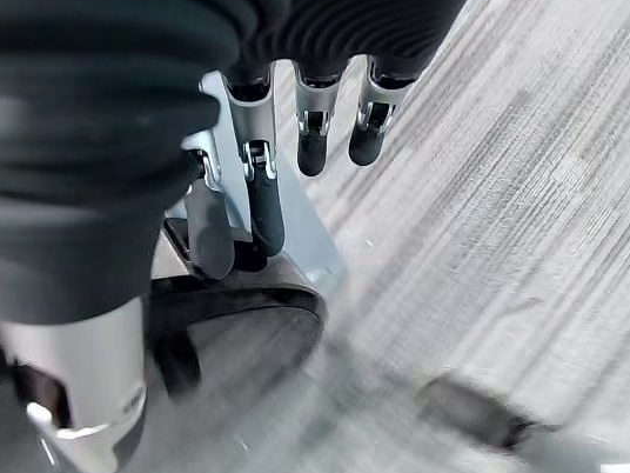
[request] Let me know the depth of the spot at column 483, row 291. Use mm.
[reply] 534 millimeters
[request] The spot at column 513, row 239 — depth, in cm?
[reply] 54.6 centimeters
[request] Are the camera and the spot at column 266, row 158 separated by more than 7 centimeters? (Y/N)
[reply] Y
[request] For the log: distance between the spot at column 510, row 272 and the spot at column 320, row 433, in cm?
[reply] 34.7 centimeters
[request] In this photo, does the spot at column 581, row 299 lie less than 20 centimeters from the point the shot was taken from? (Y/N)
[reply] N
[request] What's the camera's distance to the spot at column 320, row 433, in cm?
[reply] 51.8 centimeters
